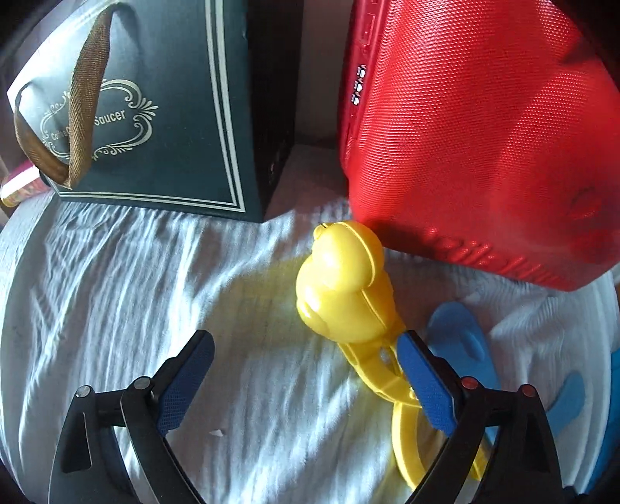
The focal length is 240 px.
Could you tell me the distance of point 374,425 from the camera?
0.108 meters

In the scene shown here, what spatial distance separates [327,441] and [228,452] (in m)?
0.055

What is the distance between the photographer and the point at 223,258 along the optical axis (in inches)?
5.82

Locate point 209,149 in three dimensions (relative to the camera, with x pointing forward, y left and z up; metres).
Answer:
(0.120, 0.056, 0.067)

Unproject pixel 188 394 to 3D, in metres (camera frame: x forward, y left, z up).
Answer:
(0.080, 0.048, -0.054)

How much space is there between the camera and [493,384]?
4.31 inches

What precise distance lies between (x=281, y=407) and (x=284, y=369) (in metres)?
0.022

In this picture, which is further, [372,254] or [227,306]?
[227,306]

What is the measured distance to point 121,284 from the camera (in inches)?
5.21

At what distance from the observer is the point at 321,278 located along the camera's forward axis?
106 millimetres

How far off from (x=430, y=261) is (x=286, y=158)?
14.5 centimetres

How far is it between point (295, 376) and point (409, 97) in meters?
0.138

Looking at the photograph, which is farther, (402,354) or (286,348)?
(286,348)

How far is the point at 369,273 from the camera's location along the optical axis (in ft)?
0.330

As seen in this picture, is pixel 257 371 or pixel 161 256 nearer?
pixel 257 371

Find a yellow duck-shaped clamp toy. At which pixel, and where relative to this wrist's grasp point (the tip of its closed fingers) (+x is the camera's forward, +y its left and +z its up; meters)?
[345,287], offset (-0.029, -0.017, 0.025)

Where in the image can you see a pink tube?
(16, 186)

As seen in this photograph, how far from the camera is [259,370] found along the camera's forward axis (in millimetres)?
120

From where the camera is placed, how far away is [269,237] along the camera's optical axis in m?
0.158

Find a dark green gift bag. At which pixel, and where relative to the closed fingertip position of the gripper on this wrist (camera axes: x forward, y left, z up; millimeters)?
(155, 109), offset (-39, 83, 121)
